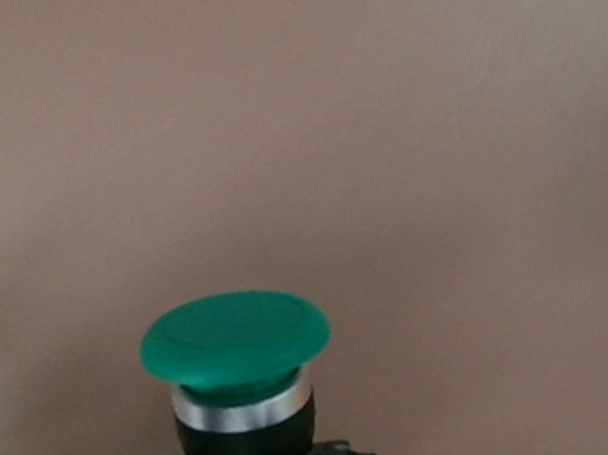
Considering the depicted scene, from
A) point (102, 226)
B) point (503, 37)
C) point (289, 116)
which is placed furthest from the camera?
point (102, 226)

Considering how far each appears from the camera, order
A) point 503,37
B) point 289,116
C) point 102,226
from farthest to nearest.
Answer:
1. point 102,226
2. point 289,116
3. point 503,37

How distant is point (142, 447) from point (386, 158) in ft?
0.721

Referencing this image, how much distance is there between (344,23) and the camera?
0.346m

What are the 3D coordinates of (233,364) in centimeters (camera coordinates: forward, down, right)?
(13.5, 2.8, -1.4)

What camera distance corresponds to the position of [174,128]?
36.7 cm

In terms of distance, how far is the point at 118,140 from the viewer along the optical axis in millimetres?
373

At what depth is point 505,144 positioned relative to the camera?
342mm

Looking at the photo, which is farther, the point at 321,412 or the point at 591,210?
the point at 321,412

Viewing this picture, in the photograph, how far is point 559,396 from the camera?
0.356 meters

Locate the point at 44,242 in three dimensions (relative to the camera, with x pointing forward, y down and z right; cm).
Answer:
(38.8, 0.9, -14.8)

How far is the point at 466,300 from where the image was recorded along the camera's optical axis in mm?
356

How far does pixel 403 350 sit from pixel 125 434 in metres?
0.172

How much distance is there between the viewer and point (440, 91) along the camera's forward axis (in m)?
0.343

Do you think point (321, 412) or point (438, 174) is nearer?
point (438, 174)

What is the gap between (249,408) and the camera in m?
0.135

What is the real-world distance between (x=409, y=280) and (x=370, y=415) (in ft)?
0.261

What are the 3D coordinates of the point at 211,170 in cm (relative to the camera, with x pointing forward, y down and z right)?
(36.7, -3.1, -5.0)

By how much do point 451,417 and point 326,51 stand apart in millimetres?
206

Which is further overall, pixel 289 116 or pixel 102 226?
pixel 102 226

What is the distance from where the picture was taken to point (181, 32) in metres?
0.359

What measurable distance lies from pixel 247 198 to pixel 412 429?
0.156m

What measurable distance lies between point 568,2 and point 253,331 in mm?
262
